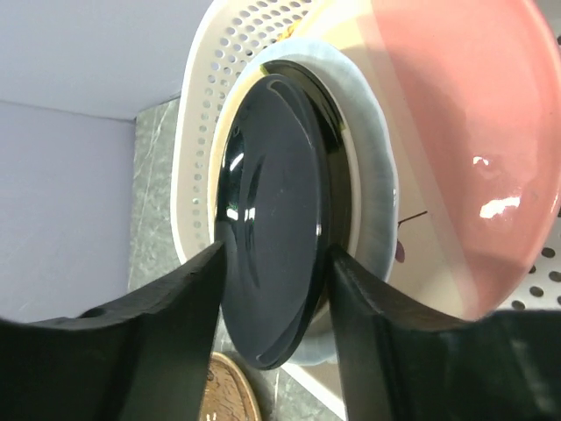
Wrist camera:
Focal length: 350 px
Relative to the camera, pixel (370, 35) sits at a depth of 18.8 centimetres.
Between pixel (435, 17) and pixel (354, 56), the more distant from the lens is pixel (354, 56).
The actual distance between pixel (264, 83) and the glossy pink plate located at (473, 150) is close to 9.9 centimetres.
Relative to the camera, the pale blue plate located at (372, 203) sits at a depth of 14.0 centimetres.
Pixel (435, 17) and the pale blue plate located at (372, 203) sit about 9.3 centimetres from each other.
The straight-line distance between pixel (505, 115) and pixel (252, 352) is 14.8 centimetres.
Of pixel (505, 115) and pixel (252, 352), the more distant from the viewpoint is pixel (252, 352).
